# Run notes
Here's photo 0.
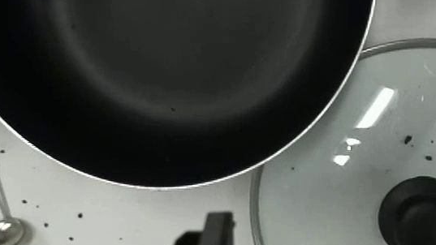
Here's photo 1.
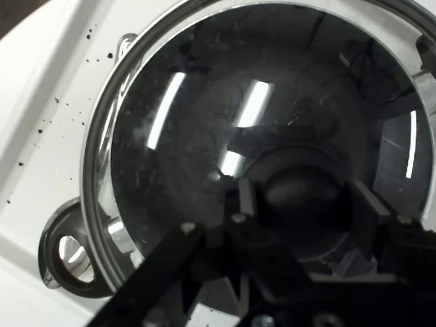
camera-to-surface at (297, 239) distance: 158 mm.
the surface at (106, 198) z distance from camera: 230 mm.
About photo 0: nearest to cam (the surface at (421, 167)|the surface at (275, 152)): The surface at (275, 152).
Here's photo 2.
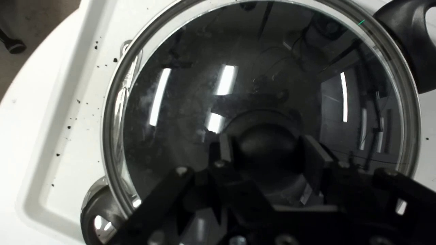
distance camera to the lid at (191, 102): 214 mm.
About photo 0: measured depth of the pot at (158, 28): 460 mm.
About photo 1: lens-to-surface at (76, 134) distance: 392 mm.
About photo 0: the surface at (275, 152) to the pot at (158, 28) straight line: 149 mm.
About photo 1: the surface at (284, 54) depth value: 206 mm.
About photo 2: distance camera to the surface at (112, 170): 224 mm.
